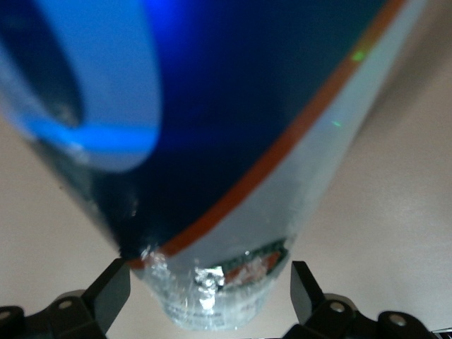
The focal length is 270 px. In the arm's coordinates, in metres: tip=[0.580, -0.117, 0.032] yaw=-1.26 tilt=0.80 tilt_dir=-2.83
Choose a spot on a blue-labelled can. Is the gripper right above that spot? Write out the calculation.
Blue-labelled can: at (233, 142)
Spot straight below the gripper: (212, 223)
Offset right in the picture ≈ 0.015 m
Offset up in the picture ≈ 0.073 m
Picture right, in the arm's axes = (cos(yaw), sin(yaw)) = (cos(-1.26), sin(-1.26)) = (0.306, -0.952)
Picture up, in the arm's axes = (-sin(yaw), cos(yaw)) = (0.952, 0.306)
Move = offset right × picture right + offset up × picture up = 0.015 × (0.306, -0.952) + 0.073 × (0.952, 0.306) = (0.074, 0.008) m
Goal = tip + move = (0.580, -0.117) + (0.074, 0.008) = (0.654, -0.109) m
Distance to move = √(0.074² + 0.008²) = 0.074 m
Lined up (within 0.02 m)? 0.074 ≥ 0.02, so no
